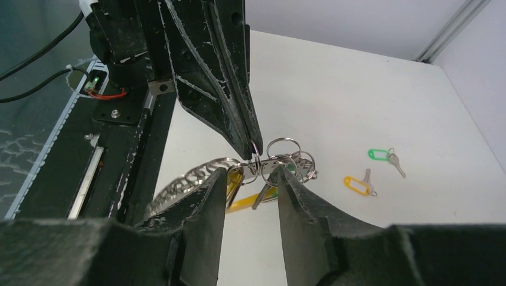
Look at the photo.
The orange-tagged key: how far in front of the fingers, along the direction the hand points? -> 14.7cm from the fingertips.
Is the green tag at (378, 154) left or right of the gripper, and by how much? -> Roughly 24.7cm to the right.
Along the approach direction, how far must the gripper still advance to reach the green tag at (378, 154)? -> 21.7cm from the fingertips.
My fingers vs the orange-tagged key: how far apart, left to right? -> Should be 17.8cm to the right.
